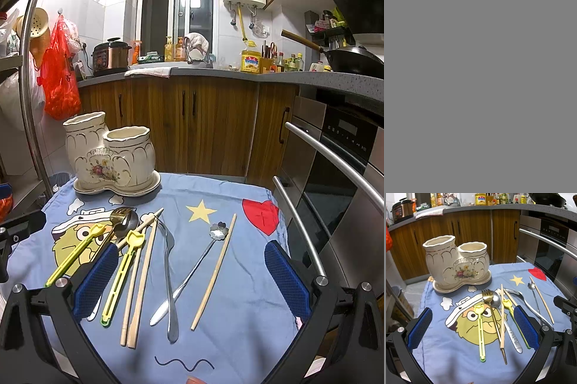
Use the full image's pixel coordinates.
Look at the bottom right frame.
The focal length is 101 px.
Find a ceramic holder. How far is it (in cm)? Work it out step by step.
Pixel: (456, 264)
Edge pixels: (427, 267), (488, 256)
Apparent span = sqrt((488 - 427)**2 + (267 - 256)**2) = 62 px
True span ~ 16.3 cm
Depth = focal length * true span / apparent span = 101 * 16.3 / 62 = 26.6 cm
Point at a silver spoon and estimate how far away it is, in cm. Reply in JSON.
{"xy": [495, 300], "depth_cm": 25.0}
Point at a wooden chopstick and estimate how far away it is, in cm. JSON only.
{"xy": [502, 319], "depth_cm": 20.7}
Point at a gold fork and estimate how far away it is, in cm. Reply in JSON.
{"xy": [488, 294], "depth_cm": 26.1}
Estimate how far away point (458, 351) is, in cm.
16.0
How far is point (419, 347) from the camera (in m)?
0.16
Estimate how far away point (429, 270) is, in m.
0.24
